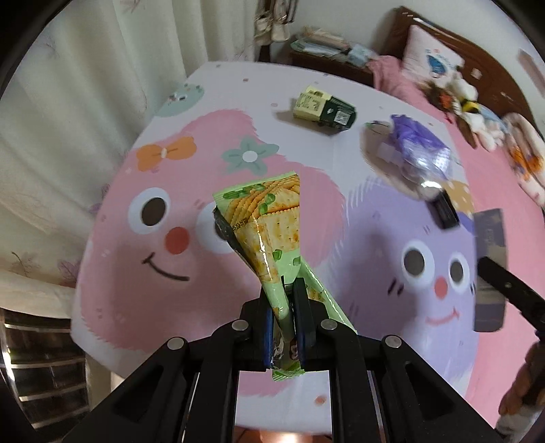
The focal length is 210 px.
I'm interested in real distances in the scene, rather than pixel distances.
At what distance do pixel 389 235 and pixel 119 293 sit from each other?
1.133 ft

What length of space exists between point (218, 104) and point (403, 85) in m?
0.977

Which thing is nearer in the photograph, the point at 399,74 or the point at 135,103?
the point at 135,103

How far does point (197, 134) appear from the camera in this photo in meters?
0.278

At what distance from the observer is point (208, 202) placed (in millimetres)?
238

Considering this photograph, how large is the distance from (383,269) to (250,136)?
257 millimetres

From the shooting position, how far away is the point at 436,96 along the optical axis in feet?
2.147

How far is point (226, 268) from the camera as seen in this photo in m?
0.213

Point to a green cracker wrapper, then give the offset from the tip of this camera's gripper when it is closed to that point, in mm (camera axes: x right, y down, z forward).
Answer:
[269,222], offset (-6, -39, -35)

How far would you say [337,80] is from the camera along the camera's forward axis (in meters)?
0.396

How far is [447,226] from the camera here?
261 millimetres

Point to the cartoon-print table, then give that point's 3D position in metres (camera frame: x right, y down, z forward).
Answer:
(112, 272), at (-0.207, 0.049, 0.191)

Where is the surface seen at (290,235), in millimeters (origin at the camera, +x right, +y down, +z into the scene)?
(4, 2, 103)

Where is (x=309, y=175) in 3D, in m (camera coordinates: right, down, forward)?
(0.036, -0.074, 0.269)

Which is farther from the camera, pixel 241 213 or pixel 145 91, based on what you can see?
pixel 145 91

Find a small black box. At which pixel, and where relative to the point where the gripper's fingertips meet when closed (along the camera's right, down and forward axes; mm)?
(444, 210), offset (258, -70, 130)

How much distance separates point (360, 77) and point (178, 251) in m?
1.100

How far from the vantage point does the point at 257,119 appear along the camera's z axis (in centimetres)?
30.3

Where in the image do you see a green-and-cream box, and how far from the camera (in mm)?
(324, 108), 272 mm

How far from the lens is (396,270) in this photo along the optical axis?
23.6cm

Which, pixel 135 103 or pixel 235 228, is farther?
pixel 135 103

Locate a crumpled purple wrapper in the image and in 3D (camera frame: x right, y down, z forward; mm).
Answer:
(420, 149), at (196, -117, 235)
